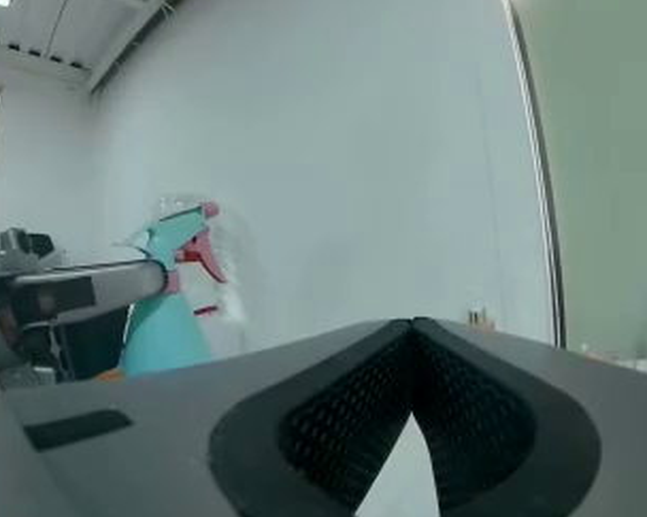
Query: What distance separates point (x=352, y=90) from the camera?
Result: Looks like 0.875 metres.
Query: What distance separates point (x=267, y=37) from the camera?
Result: Looks like 1.157 metres.
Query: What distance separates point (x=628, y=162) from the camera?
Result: Looks like 0.530 metres.
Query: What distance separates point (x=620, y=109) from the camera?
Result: Looks like 0.513 metres.
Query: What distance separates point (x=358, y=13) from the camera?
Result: Looks like 0.830 metres.
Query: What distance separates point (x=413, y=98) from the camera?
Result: Looks like 0.736 metres.
